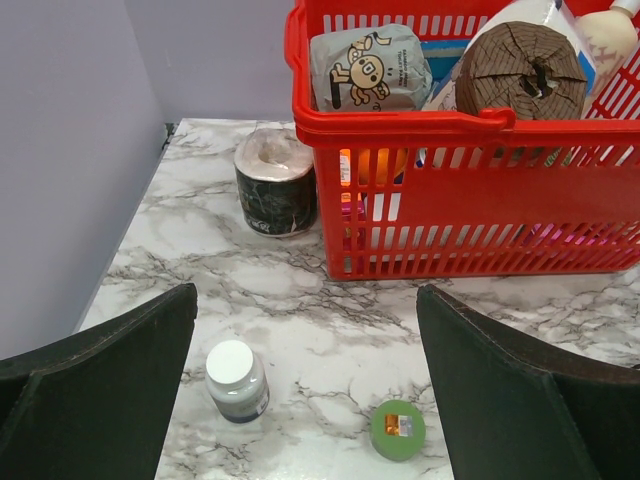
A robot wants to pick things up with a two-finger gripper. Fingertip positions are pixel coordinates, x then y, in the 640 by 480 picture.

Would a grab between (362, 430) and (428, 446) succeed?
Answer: Yes

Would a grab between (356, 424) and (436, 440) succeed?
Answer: Yes

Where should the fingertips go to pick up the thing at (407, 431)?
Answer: [[363, 409], [431, 455]]

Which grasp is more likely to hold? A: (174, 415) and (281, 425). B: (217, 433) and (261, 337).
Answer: B

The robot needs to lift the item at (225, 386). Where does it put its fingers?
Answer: [[197, 399], [275, 362]]

